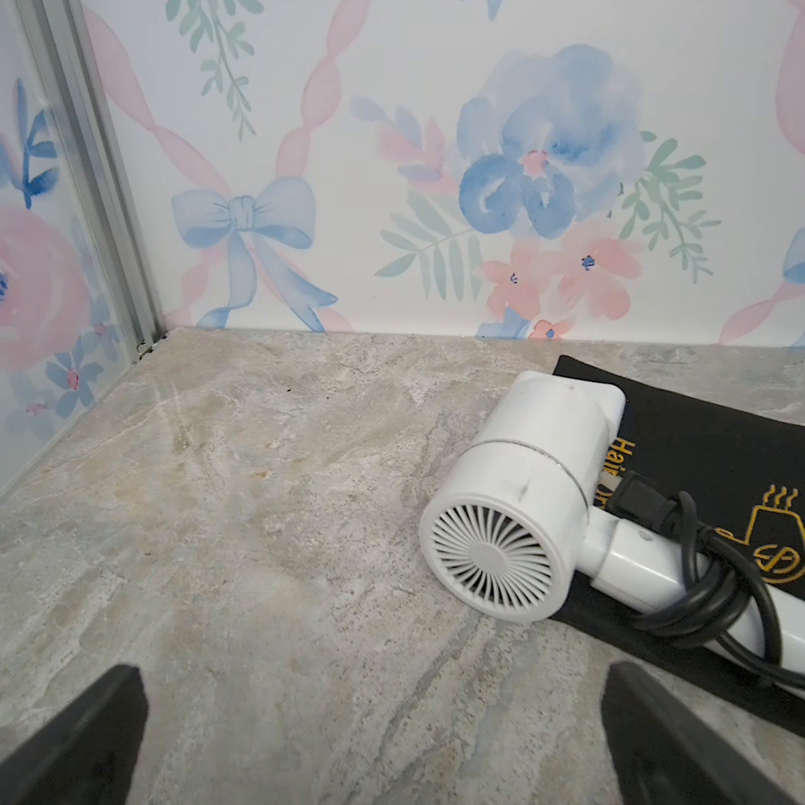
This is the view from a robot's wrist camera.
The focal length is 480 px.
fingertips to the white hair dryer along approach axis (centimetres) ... 8.9
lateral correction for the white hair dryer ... right
